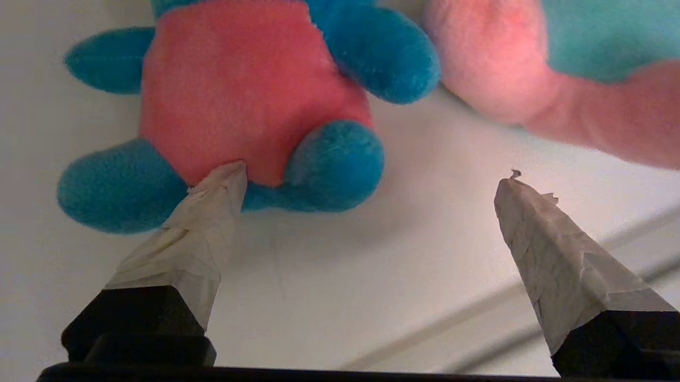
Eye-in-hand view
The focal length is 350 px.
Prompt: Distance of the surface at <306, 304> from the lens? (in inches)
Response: 7 in

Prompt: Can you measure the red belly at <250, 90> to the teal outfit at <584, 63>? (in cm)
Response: 14 cm

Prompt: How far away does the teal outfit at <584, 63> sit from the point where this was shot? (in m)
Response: 0.14 m

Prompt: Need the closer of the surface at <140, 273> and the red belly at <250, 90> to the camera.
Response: the surface at <140, 273>

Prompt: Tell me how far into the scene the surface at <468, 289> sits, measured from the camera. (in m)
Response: 0.18 m

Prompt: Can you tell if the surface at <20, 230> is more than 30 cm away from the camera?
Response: no

